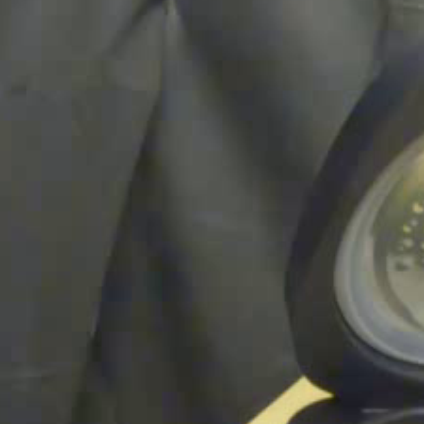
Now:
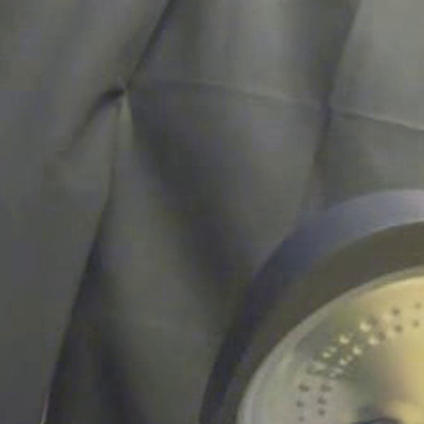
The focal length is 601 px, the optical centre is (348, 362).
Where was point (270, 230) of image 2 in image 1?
[332, 117]
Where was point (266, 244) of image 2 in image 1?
[331, 127]
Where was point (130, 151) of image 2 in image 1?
[180, 50]
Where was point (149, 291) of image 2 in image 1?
[205, 191]
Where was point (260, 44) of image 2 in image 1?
out of view
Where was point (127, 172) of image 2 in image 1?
[177, 72]
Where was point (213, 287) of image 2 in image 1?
[273, 184]
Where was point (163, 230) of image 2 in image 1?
[217, 129]
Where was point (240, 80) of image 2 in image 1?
out of view
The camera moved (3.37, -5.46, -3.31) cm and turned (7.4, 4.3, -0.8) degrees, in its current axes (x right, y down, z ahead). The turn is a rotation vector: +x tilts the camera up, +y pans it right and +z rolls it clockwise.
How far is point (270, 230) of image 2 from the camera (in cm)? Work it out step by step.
Same point in image 1: (332, 117)
Lens distortion: too large to triangulate
Estimated depth ≈ 82.6 cm
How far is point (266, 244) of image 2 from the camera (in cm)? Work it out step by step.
Same point in image 1: (331, 127)
Lens distortion: too large to triangulate
Estimated depth ≈ 83.0 cm
